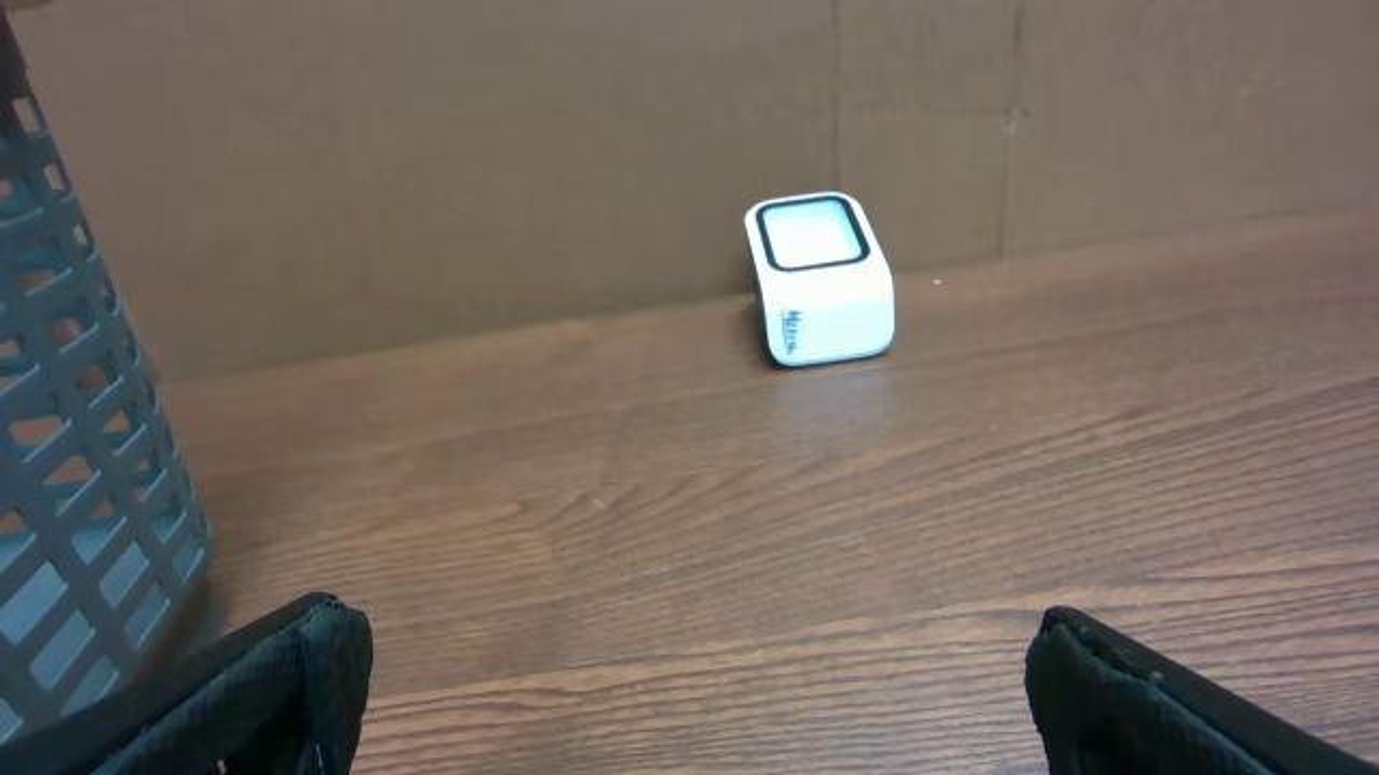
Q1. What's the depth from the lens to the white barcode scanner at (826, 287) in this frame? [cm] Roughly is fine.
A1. around 47 centimetres

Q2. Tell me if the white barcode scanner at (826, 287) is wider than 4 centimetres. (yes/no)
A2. yes

